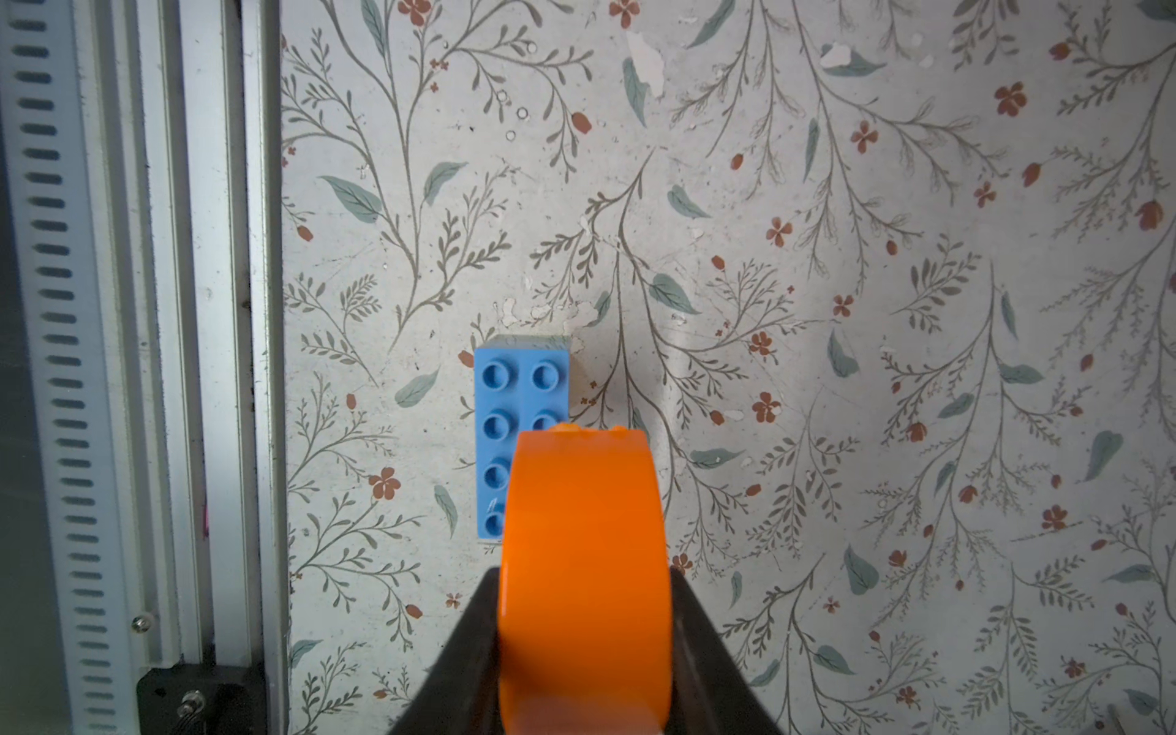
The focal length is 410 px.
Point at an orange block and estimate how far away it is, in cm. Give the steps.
Location: (585, 644)
Edges: (500, 579), (669, 579)
Size in the image = 669 - 500 = 169 px
Actual size ≈ 3.2 cm
Depth = focal length × actual size / size in the image = 410 × 3.2 / 169 = 7.8 cm
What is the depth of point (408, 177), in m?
0.22
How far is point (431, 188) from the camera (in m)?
0.22
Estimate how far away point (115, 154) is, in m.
0.21
